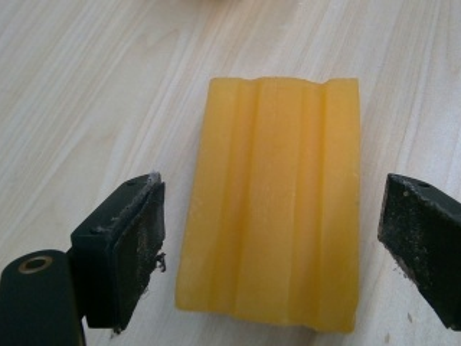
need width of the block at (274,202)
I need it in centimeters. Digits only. 6.9
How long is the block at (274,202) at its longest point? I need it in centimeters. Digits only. 10.4
